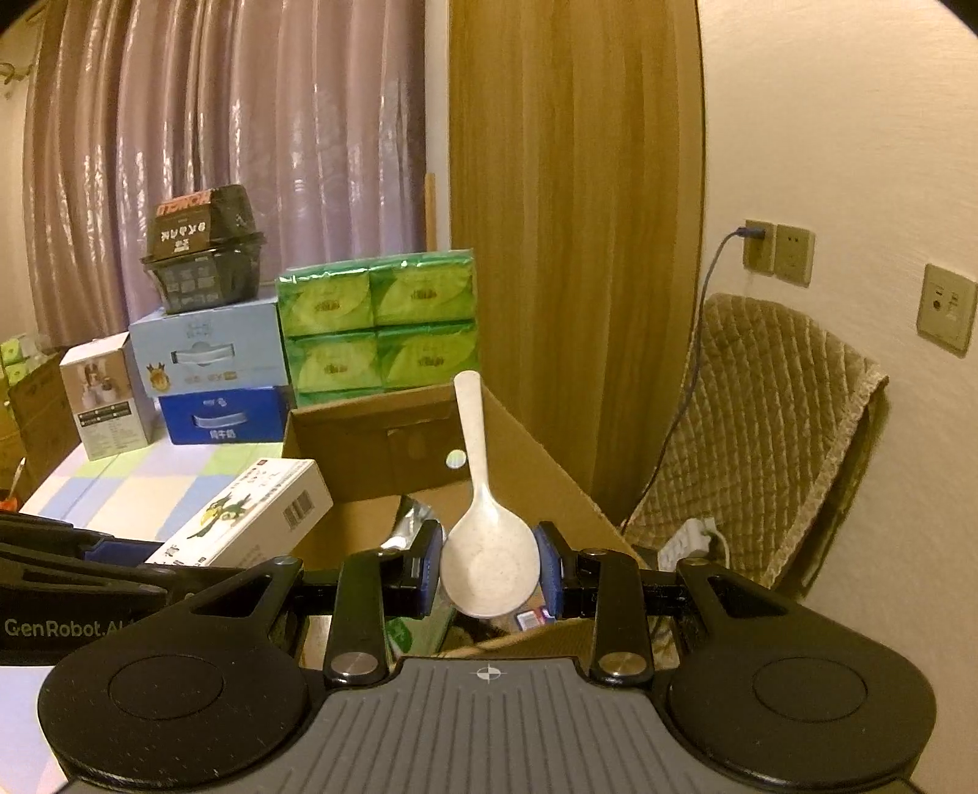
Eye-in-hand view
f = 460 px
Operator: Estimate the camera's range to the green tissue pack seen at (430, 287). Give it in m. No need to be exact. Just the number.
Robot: 0.55
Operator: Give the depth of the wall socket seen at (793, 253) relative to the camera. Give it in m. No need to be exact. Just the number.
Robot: 0.56
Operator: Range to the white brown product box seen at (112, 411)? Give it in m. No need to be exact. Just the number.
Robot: 0.57
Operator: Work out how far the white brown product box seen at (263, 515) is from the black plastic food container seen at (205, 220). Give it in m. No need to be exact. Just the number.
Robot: 0.54
